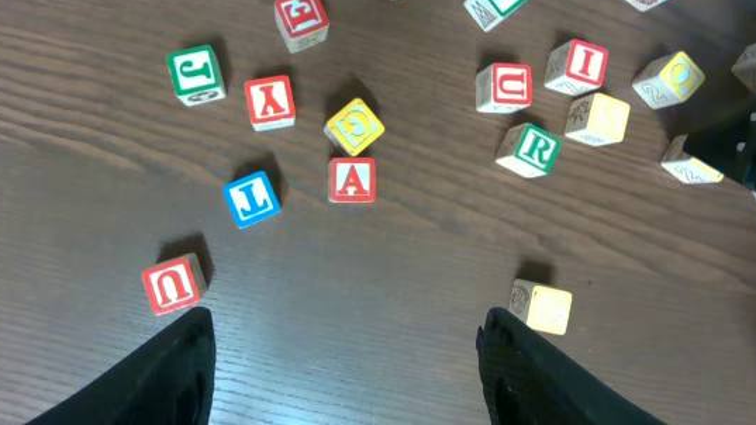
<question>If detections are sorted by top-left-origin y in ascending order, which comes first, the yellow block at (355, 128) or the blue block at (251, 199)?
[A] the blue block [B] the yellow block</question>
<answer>B</answer>
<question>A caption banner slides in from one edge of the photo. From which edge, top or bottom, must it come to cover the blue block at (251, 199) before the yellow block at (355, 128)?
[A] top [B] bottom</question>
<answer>B</answer>
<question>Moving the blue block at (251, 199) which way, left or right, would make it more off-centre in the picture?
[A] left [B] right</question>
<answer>A</answer>
